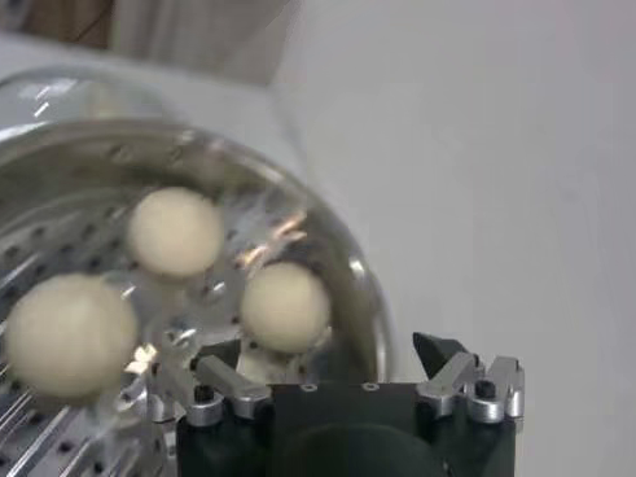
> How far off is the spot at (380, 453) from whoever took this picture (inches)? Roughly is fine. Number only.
5
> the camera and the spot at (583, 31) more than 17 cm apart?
Yes
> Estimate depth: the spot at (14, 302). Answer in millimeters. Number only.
275
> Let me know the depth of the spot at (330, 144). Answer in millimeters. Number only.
718
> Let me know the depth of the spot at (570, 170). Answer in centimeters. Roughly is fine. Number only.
43
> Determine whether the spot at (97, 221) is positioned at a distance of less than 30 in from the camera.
Yes
